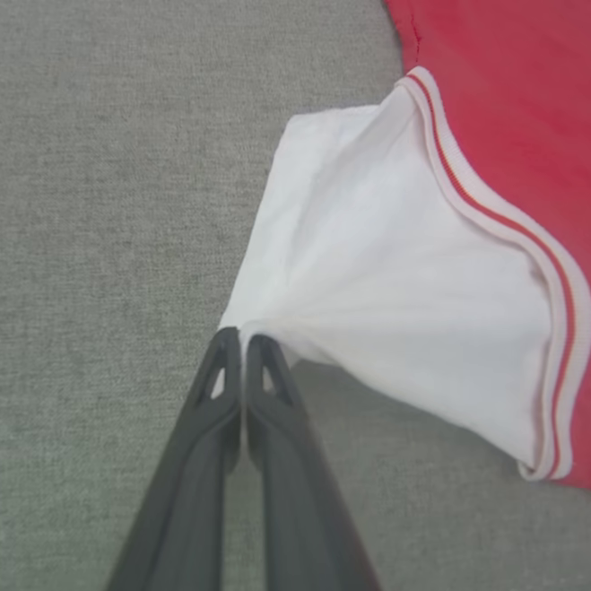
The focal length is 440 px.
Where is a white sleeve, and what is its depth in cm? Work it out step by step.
Location: (387, 277)
Edges: (266, 183), (552, 316)
Span in pixels = sqrt((552 - 266)**2 + (316 - 183)**2) = 315 px
Physical span ~ 10.7 cm
Depth = focal length * physical span / span in pixels = 440 * 10.7 / 315 = 14.9 cm
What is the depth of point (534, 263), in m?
0.154
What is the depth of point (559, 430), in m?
0.135
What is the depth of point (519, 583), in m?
0.124
